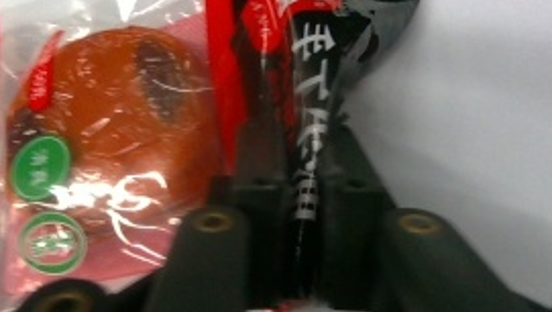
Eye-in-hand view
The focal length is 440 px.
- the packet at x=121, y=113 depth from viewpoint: 11.4 centimeters
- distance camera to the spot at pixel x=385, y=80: 12.3 centimeters
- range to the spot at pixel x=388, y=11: 10.1 centimeters
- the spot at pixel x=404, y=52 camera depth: 12.3 centimeters
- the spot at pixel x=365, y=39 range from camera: 9.9 centimeters
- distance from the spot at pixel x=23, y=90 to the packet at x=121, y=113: 3.3 centimeters
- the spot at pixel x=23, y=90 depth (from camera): 12.1 centimeters
